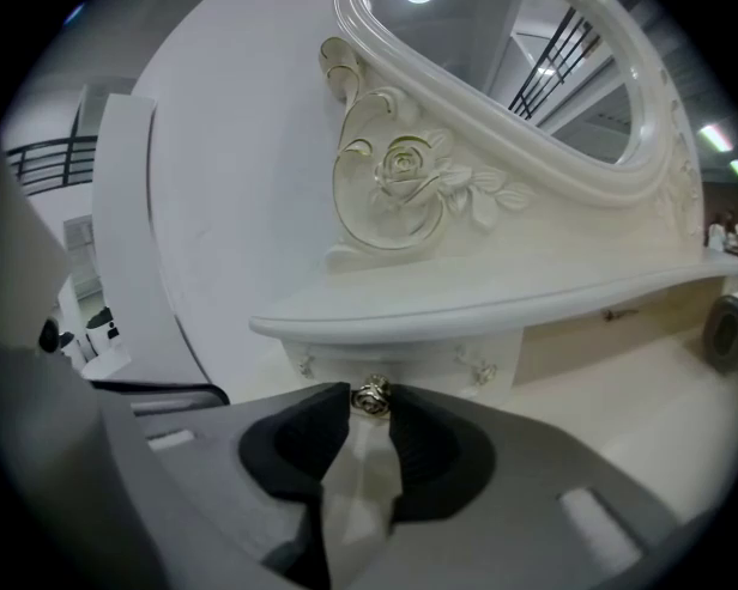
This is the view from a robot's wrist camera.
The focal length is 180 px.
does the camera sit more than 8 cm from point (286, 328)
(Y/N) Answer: Y
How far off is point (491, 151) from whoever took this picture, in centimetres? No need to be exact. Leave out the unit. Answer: 13
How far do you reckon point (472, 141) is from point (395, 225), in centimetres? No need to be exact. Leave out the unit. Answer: 12
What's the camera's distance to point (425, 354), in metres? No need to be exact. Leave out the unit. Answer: 0.10
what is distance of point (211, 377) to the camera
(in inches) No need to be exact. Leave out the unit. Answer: 24
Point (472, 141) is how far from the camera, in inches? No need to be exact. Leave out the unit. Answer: 5
